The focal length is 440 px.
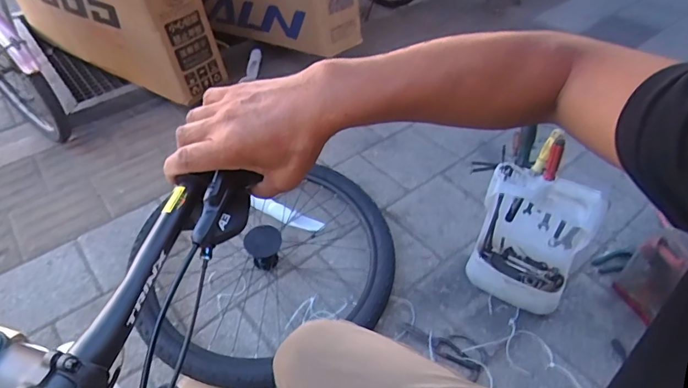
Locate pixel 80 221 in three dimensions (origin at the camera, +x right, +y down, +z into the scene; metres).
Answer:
(-0.756, 0.080, 1.270)

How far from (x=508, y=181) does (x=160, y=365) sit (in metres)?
0.86

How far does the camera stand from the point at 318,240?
3.805 ft

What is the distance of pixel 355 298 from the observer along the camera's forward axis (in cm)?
112.1

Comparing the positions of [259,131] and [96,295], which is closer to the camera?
[259,131]

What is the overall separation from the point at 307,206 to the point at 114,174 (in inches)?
25.65

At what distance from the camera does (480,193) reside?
57.32 inches

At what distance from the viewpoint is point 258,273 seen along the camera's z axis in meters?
1.11

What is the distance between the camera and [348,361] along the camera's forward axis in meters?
0.56

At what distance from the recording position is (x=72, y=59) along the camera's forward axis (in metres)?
2.09

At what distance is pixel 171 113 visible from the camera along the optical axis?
160.5 cm

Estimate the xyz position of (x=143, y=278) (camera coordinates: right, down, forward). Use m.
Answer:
(-0.152, 0.064, 0.335)

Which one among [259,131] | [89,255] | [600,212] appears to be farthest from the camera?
[89,255]

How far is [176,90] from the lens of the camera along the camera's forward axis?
1.50 meters

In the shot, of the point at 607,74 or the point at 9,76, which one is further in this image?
the point at 9,76

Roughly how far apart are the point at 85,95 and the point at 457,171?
1621 millimetres

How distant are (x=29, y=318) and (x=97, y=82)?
127.6 centimetres

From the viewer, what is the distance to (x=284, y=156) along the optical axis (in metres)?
0.38

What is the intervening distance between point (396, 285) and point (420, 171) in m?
0.40

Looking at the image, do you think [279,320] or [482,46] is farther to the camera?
[279,320]

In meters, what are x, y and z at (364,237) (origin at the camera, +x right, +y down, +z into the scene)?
(0.055, 0.117, 1.202)

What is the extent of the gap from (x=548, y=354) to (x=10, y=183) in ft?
5.33

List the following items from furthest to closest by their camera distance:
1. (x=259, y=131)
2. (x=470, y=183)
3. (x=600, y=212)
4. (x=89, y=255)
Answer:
(x=470, y=183), (x=89, y=255), (x=600, y=212), (x=259, y=131)
